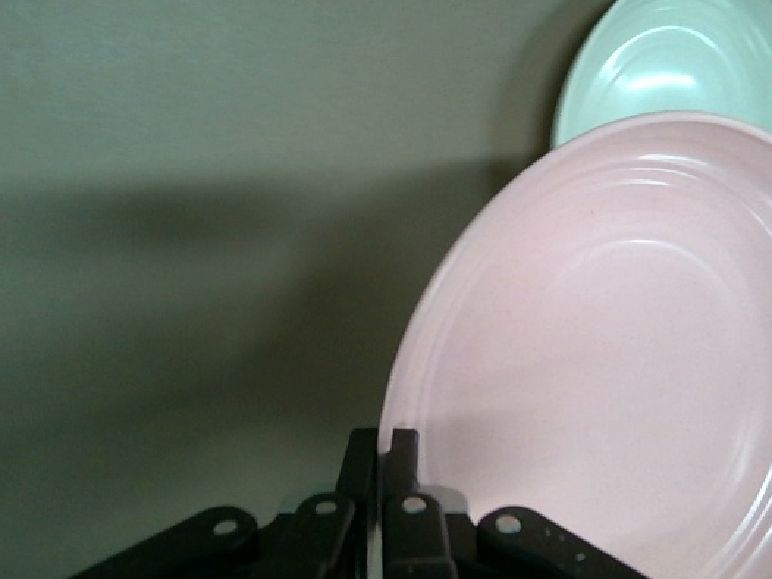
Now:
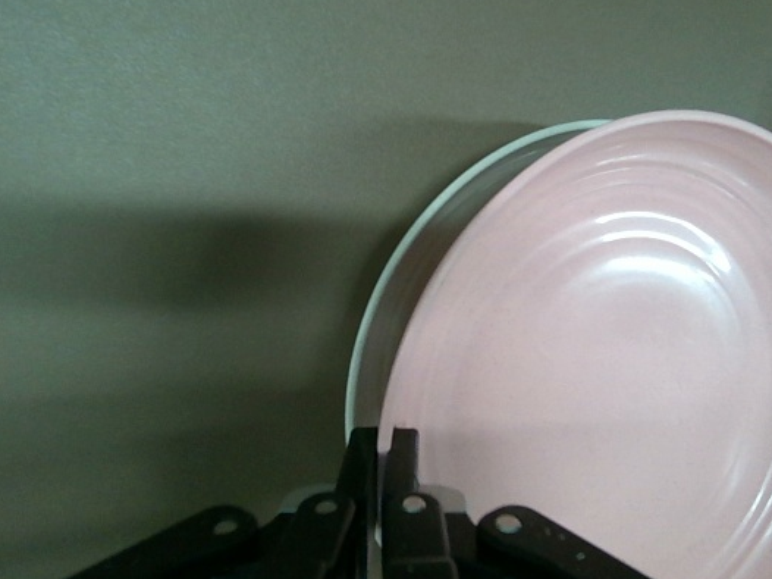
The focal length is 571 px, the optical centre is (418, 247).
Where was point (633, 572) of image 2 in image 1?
on the gripper
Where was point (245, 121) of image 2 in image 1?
[458, 5]
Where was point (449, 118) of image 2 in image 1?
out of view
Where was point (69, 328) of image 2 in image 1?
[381, 157]
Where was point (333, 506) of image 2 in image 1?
on the gripper
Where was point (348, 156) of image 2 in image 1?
[519, 20]
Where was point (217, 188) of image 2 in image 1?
[448, 54]
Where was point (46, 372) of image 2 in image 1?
[372, 187]
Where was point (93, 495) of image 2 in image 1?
[406, 263]
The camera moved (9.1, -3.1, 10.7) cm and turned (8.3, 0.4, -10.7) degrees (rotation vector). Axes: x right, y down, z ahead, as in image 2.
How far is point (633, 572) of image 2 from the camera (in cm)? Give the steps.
In image 1: it moves with the camera, so can't triangulate
Depth ≈ 9.6 cm
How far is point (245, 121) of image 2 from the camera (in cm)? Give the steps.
In image 1: (458, 5)
Lens distortion: small
Corrected for the turn = (458, 5) rotated by (-8.3, -0.4, 10.7) degrees = (487, 108)
Shift in x = 487 - 245 = 242 px
Pixels from centre = 487 - 418 = 69 px
Depth = (focal length · move right - pixels from centre · move ahead) / shift = (571 · 9.1 - 69 · 10.7) / 242 = (5196.1 - 738.3) / 242 = 4457.8 / 242 = 18.4 cm
